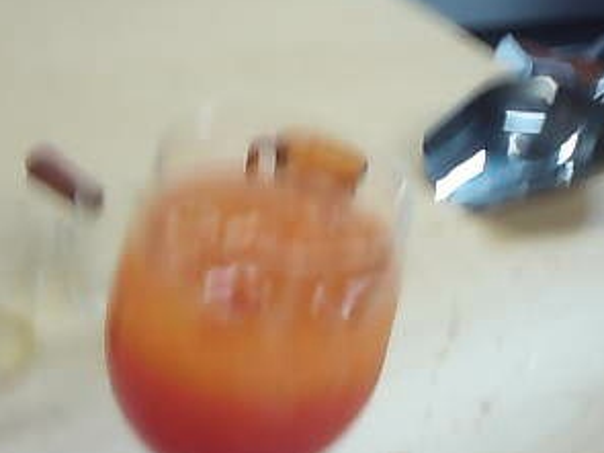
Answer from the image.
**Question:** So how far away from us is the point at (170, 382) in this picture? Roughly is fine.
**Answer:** 223 millimeters.

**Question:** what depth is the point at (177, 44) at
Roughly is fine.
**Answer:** 762 millimeters.

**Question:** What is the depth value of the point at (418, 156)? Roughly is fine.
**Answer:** 692 millimeters.

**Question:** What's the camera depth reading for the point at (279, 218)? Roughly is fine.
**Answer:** 236 millimeters.

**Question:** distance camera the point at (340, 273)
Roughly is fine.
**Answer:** 214 millimeters.

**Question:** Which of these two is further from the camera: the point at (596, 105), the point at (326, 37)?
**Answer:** The point at (326, 37).

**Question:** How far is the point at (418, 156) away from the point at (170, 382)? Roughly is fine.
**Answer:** 492 millimeters.

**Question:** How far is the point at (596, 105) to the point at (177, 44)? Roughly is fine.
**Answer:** 337 millimeters.

